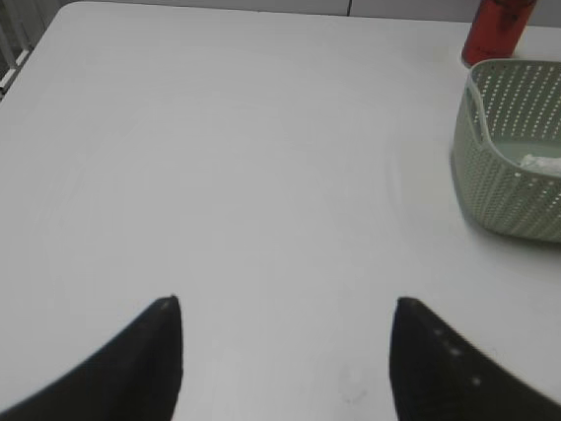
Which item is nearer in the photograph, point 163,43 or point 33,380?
point 33,380

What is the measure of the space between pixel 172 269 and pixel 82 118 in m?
0.22

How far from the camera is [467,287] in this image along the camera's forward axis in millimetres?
378

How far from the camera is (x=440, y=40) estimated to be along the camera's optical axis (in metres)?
0.61

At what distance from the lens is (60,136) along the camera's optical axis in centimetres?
49.2

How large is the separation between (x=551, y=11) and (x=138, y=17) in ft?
1.86

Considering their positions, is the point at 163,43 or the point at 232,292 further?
the point at 163,43

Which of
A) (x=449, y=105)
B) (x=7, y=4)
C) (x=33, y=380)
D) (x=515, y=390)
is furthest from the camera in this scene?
(x=7, y=4)

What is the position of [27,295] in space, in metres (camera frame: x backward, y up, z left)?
(-0.374, -0.065, 0.194)

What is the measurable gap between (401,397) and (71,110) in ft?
1.64

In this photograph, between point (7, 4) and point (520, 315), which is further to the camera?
point (7, 4)

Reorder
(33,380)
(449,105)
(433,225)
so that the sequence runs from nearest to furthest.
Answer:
1. (33,380)
2. (433,225)
3. (449,105)

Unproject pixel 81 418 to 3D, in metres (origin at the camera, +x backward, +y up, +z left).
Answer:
(-0.070, -0.030, 0.028)

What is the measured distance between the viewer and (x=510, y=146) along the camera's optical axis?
491mm

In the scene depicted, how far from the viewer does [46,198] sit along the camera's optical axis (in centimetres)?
43.8

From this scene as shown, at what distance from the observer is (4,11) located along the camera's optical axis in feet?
2.23

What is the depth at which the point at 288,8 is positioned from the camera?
2.249 ft

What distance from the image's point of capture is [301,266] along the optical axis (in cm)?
38.8

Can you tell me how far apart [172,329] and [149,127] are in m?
0.42

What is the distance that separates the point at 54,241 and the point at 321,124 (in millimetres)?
275

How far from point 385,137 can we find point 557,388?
258 mm

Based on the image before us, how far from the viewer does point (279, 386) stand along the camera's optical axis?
1.083 feet

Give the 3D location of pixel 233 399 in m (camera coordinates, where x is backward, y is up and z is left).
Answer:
(-0.324, -0.125, 0.031)
